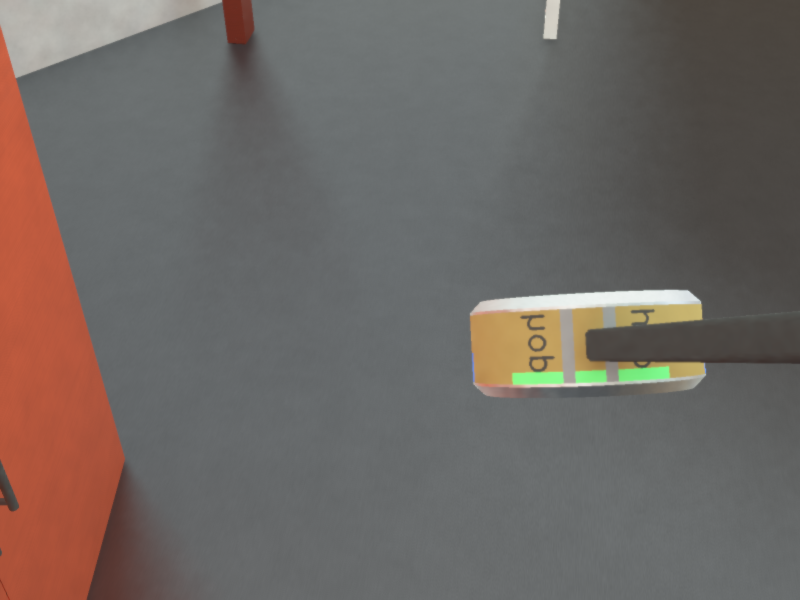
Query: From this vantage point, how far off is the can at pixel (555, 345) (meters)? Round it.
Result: 0.3
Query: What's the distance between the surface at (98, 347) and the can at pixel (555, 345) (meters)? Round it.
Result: 1.6
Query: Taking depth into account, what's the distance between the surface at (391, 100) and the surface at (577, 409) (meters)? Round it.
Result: 1.1
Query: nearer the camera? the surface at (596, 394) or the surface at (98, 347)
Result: surface at (596, 394)
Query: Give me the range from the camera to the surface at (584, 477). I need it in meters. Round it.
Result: 1.5
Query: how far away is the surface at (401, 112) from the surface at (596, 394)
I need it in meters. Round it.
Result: 2.2
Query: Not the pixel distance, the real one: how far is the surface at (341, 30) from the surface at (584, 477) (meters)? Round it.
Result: 1.7
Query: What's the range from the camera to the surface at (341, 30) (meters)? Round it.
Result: 2.8
